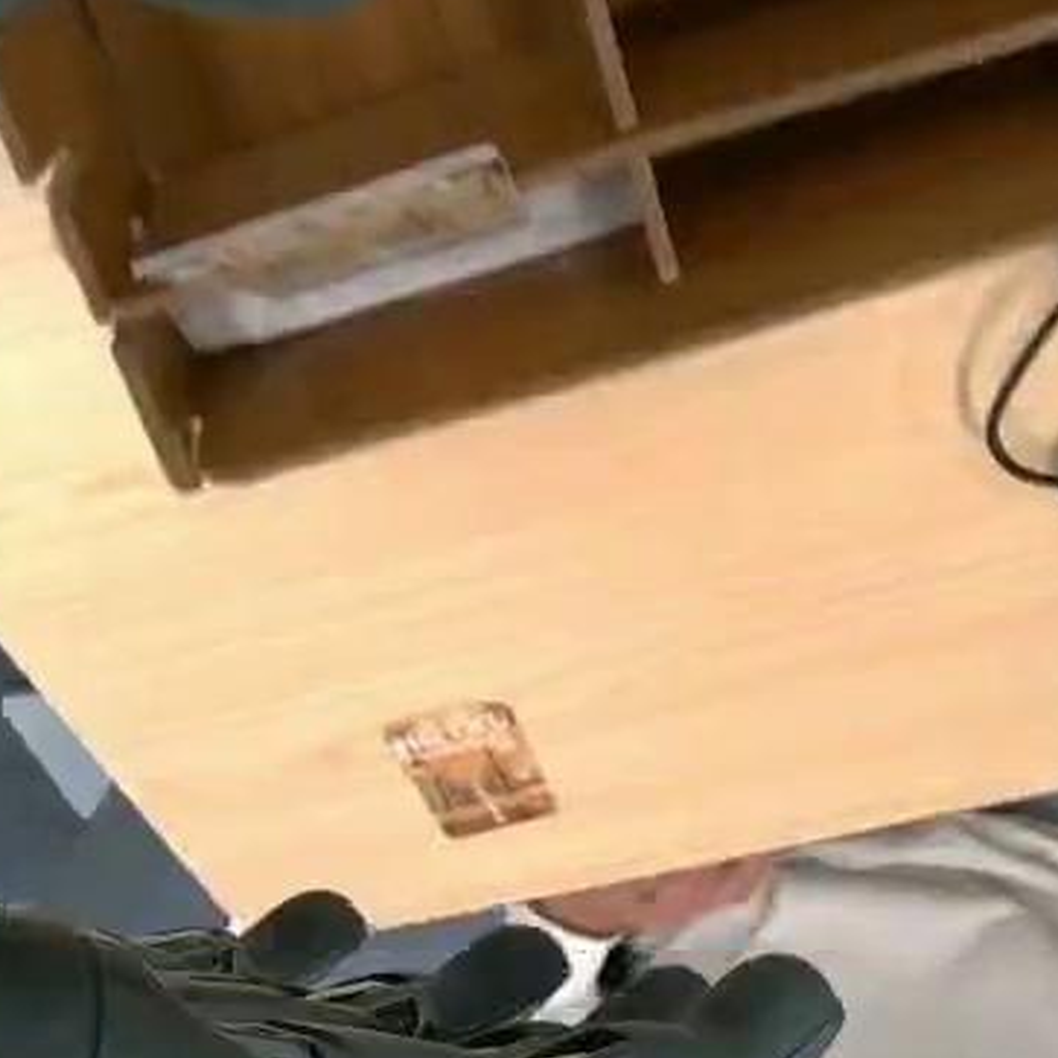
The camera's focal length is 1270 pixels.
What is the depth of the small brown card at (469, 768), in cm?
58.7
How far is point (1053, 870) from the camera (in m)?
0.770
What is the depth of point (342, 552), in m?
0.444
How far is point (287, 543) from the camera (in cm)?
44.0
